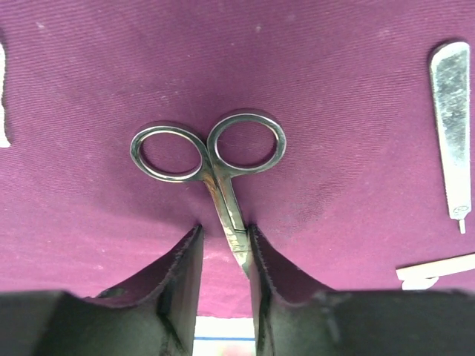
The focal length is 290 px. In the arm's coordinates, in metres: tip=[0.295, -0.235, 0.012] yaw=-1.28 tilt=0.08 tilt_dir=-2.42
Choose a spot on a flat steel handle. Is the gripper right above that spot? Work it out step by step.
Flat steel handle: pixel (450, 88)
Where the gripper would land: (226, 228)
Error right in the image ≈ 0.065 m
Error up in the image ≈ 0.086 m
Image right, in the arm's axes = (cos(yaw), sin(yaw)) = (cos(-1.28), sin(-1.28)) = (0.287, -0.958)
Image up, in the arm's axes = (-sin(yaw), cos(yaw)) = (0.958, 0.287)
Move = error right · image right + error up · image up = 0.065 · (0.287, -0.958) + 0.086 · (0.958, 0.287) = (0.101, -0.038) m
Goal = tip + move = (0.295, -0.235) + (0.101, -0.038) = (0.396, -0.273) m
Distance to move = √(0.101² + (-0.038)²) = 0.108 m
Lined up (within 0.02 m)? 0.108 ≥ 0.02, so no
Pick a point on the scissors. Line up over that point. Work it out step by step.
Scissors: pixel (217, 185)
Where the gripper would land: (226, 228)
Error right in the image ≈ -0.002 m
Error up in the image ≈ 0.042 m
Image right, in the arm's axes = (cos(yaw), sin(yaw)) = (cos(-1.28), sin(-1.28)) = (0.287, -0.958)
Image up, in the arm's axes = (-sin(yaw), cos(yaw)) = (0.958, 0.287)
Move = error right · image right + error up · image up = -0.002 · (0.287, -0.958) + 0.042 · (0.958, 0.287) = (0.040, 0.014) m
Goal = tip + move = (0.295, -0.235) + (0.040, 0.014) = (0.335, -0.221) m
Distance to move = √(0.040² + 0.014²) = 0.042 m
Lined up before moving (within 0.02 m)? 0.042 ≥ 0.02, so no
